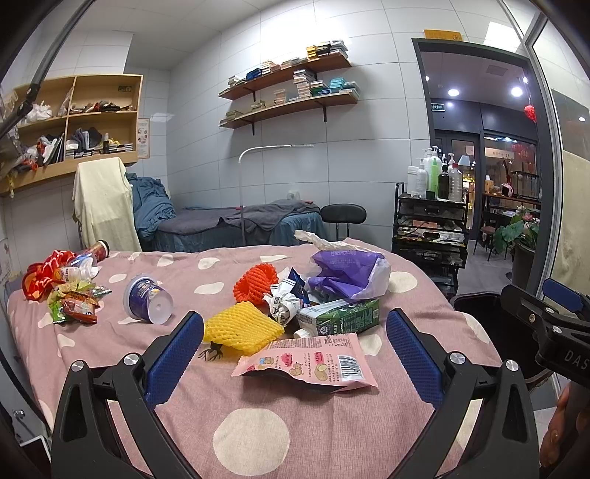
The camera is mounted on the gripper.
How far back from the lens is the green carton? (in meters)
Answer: 0.276 m.
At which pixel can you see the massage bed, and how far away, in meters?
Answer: 229,225, 1.160 m
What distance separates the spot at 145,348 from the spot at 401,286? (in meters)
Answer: 0.428 m.
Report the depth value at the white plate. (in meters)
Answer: This image doesn't seem to have a white plate in it.
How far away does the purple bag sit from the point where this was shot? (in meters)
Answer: 0.357 m.
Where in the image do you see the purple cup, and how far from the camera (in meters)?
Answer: 148,299, 0.306 m
